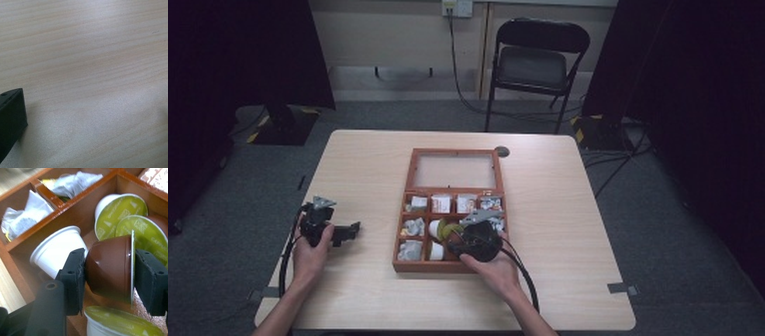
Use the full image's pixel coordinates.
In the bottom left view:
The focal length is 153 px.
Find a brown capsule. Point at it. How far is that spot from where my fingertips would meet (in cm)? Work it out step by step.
Where the fingertips would meet: at (107, 260), depth ≈ 11.2 cm
Brown capsule: at (110, 268), depth ≈ 8.6 cm
Ahead = object depth - fingertip depth = 8.6 - 11.2 = -2.6 cm
Right of the fingertips ≈ -0.1 cm
Down from the fingertips ≈ 0.3 cm
Total distance = √(ahead² + right² + down²) = √((-2.6)² + (-0.1)² + 0.3²) = 2.6 cm
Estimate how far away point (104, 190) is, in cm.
14.8
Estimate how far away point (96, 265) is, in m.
0.09
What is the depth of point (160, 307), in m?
0.07
